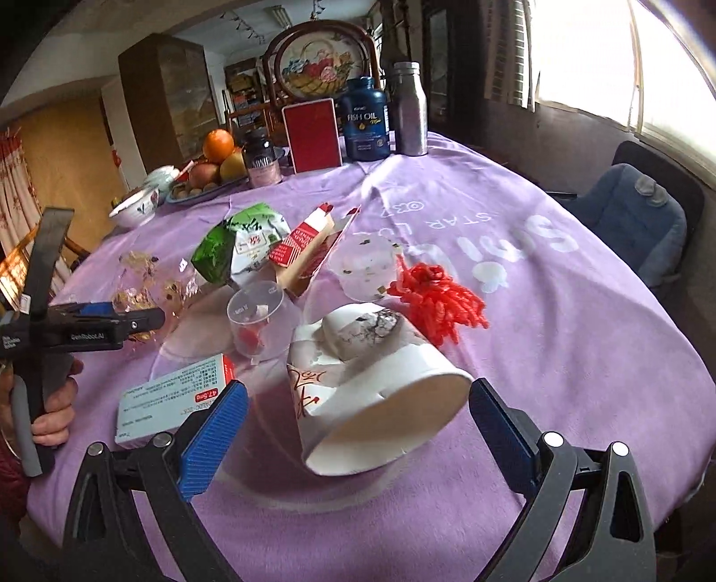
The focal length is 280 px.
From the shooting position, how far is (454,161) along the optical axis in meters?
0.438

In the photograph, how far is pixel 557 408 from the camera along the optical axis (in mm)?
121

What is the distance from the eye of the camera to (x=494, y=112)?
1153 millimetres

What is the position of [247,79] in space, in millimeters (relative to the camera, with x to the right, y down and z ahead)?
(-1766, -3501, 2957)

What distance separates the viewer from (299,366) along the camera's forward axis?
12.8cm

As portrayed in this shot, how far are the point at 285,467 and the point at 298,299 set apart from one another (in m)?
0.130

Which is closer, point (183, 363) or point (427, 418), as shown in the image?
point (427, 418)

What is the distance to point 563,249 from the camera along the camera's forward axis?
218mm

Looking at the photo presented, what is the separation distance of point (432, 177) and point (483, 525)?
433mm

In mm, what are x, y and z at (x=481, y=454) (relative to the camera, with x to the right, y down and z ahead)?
(62, 76, 116)

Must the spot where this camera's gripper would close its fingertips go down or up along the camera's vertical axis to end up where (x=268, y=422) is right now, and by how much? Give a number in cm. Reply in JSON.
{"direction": "down", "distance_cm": 3.3}

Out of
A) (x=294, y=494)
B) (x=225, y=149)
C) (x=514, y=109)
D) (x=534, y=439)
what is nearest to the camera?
(x=534, y=439)

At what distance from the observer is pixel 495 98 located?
0.875 m

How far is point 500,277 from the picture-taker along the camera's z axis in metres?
0.208

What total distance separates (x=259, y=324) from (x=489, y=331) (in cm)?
15.2

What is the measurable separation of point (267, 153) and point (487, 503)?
52.5 centimetres

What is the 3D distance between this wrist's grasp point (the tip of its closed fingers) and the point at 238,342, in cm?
10.2

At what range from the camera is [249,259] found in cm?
20.6

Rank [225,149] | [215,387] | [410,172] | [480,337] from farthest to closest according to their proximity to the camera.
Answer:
1. [225,149]
2. [410,172]
3. [480,337]
4. [215,387]

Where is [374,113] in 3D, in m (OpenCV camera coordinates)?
(0.026, -0.358, 0.428)

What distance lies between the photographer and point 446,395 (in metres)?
0.111

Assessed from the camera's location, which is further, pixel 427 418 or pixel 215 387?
pixel 215 387

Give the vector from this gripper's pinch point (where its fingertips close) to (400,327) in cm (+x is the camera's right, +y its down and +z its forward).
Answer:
(1.9, -2.5, 0.4)

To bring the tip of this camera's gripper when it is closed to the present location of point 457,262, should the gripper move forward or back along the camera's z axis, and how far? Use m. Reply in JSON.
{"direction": "forward", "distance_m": 0.100}

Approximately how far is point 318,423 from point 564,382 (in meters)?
0.146

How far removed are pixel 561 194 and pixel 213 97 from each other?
3737 mm

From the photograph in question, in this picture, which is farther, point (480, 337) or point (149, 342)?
point (149, 342)
